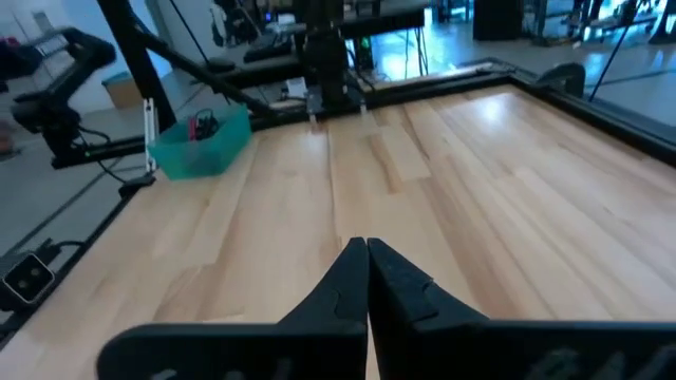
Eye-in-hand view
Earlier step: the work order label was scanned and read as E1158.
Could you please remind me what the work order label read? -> It read E1158.
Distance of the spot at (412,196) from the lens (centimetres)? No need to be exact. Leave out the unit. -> 43
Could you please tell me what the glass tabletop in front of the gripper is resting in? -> The tabletop is actually wooden rather than glass, and it has a black frame around its edges.
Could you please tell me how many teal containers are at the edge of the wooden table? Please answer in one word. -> One
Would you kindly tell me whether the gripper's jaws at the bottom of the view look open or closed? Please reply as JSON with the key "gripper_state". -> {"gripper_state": "closed"}
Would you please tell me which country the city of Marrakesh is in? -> Marrakesh is in Morocco.
